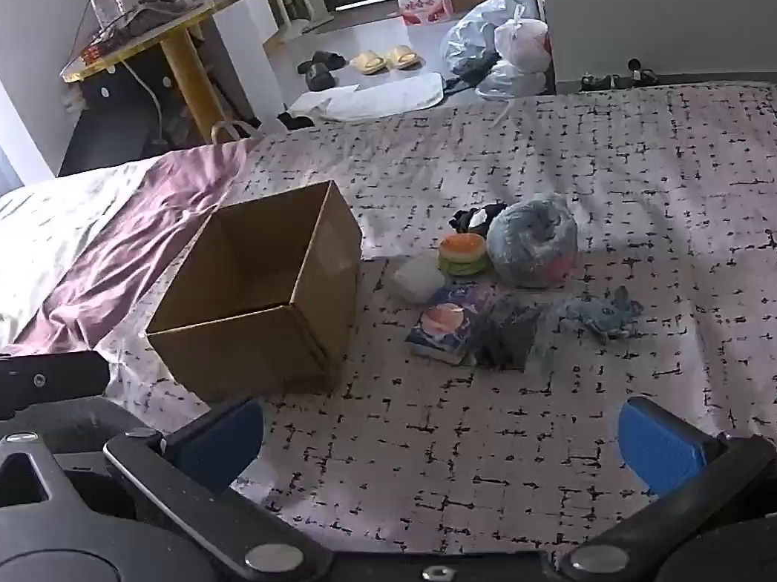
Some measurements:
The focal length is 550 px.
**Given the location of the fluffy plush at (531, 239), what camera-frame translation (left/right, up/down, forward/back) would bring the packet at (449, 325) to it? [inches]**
2.7 to the right; 2.8 up; 0.5 forward

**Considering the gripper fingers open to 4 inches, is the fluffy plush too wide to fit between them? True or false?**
false

